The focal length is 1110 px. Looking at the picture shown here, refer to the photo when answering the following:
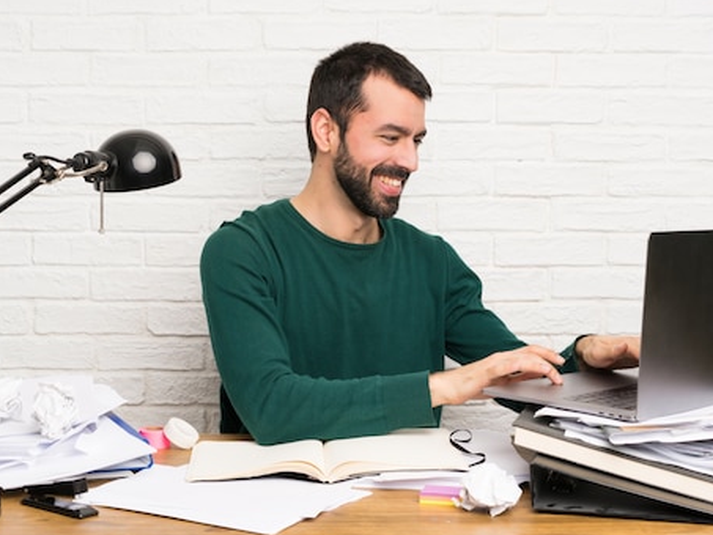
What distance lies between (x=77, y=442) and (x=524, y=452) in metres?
0.63

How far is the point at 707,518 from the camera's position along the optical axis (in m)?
1.41

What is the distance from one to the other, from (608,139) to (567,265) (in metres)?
0.29

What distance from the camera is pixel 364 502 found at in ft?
4.77

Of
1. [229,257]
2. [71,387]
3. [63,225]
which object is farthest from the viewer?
[63,225]

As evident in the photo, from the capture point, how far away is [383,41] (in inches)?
95.5

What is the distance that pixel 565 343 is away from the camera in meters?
2.53

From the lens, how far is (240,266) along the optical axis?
1.99 m

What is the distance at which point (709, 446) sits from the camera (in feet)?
4.70

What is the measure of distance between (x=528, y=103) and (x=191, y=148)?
2.47ft

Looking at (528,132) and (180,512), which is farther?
(528,132)

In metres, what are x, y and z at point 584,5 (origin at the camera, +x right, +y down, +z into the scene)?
(0.50, -0.58, 2.46)

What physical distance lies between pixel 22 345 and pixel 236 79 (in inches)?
30.1

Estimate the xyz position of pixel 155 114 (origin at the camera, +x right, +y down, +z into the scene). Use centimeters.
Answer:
(-44, -34, 242)

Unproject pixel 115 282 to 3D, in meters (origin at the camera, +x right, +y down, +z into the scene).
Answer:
(-0.54, 0.03, 2.46)

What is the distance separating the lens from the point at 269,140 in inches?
96.4

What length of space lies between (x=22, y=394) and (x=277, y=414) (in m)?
0.40

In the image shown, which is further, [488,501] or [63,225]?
[63,225]

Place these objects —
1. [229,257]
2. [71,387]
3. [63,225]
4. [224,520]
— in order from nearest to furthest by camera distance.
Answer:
[224,520], [71,387], [229,257], [63,225]

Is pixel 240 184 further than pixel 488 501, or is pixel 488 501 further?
pixel 240 184

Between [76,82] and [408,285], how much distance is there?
861 millimetres

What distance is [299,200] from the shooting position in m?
2.26

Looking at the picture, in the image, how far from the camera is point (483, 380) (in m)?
1.71
